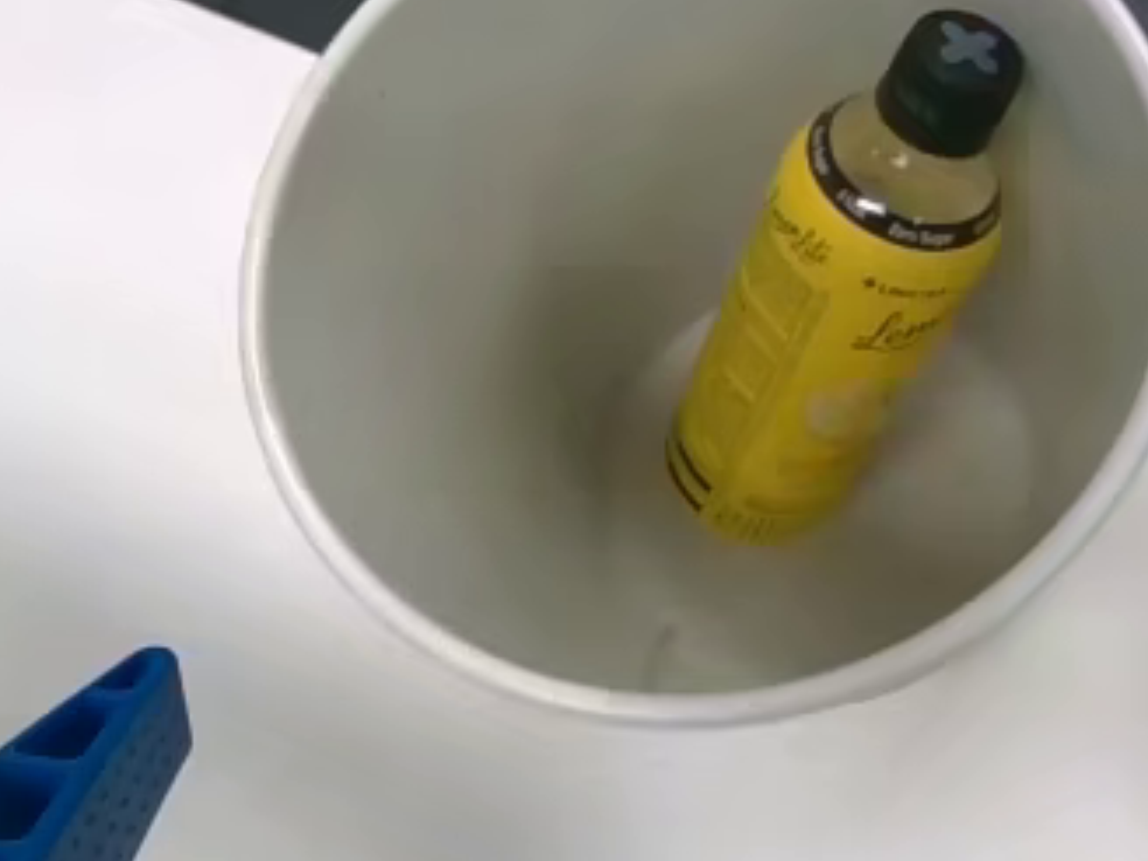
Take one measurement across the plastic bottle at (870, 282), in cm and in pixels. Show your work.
Actual size ≈ 5.9 cm
Edge pixels: (753, 233), (953, 317)
Apparent size = √((953 − 753)² + (317 − 233)²) = 217 px
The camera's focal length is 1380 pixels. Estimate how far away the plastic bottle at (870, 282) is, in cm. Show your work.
Distance = focal length × actual size / apparent size = 1380 × 5.9 / 217 = 37.5 cm
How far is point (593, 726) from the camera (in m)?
0.48
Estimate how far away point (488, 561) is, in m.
0.37
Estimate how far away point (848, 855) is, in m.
0.45
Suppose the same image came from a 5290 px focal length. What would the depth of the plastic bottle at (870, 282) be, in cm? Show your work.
Distance = focal length × actual size / apparent size = 5290 × 5.9 / 217 = 143.8 cm
